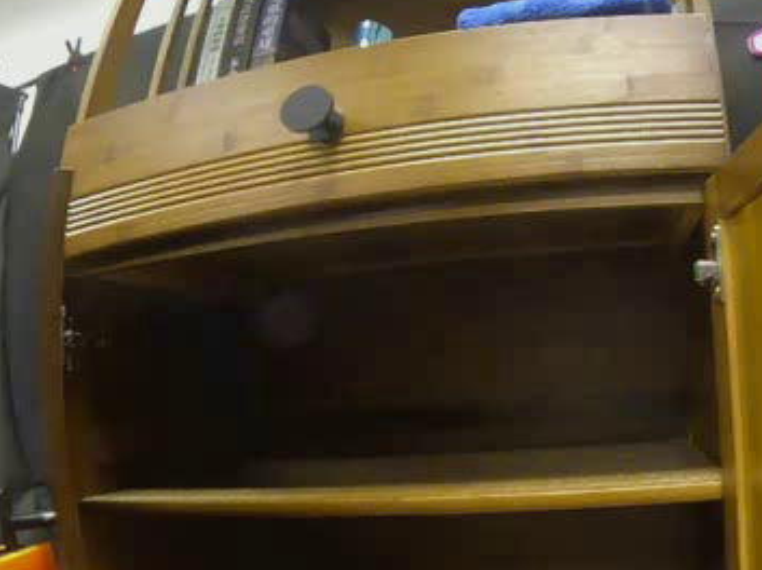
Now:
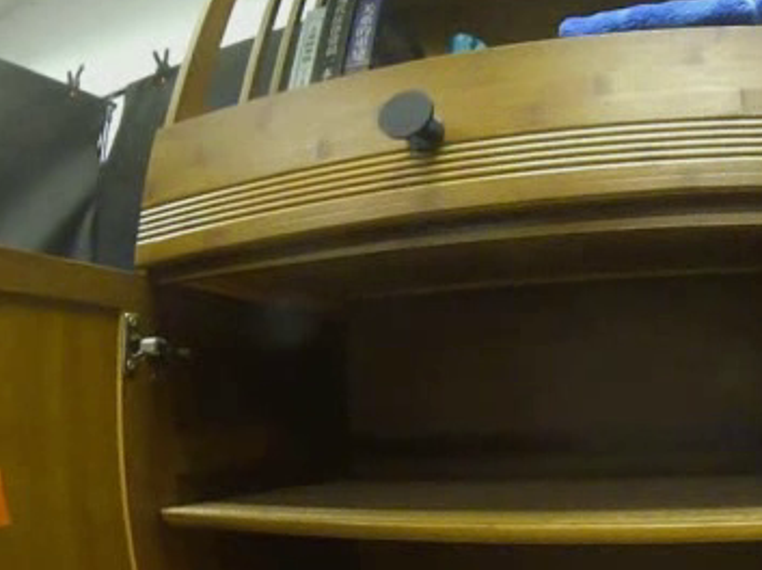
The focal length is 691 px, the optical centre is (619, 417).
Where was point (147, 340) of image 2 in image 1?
[67, 332]
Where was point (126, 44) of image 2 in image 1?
[39, 33]
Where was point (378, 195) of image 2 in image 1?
[282, 185]
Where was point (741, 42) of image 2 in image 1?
[630, 30]
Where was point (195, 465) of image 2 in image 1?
[115, 452]
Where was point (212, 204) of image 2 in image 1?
[122, 197]
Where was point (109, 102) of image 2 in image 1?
[20, 93]
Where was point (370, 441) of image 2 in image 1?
[282, 423]
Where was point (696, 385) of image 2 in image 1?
[594, 358]
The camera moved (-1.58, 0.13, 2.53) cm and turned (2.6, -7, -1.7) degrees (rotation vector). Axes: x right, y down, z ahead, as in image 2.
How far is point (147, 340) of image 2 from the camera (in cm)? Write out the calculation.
Same point in image 1: (67, 332)
Lens distortion: too large to triangulate
Estimated depth ~ 47.8 cm
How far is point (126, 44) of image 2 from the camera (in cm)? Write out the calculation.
Same point in image 1: (39, 33)
Lens distortion: too large to triangulate
Estimated depth ~ 105.2 cm
